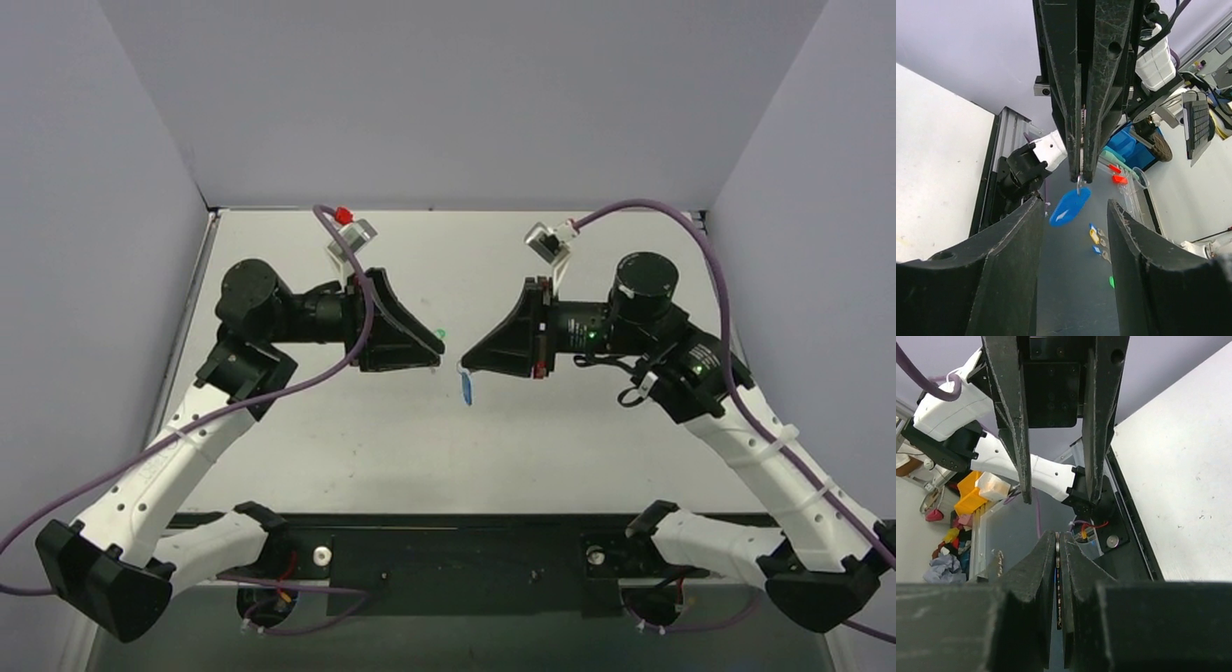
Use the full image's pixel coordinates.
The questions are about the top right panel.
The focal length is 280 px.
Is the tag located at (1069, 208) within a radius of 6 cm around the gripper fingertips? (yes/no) yes
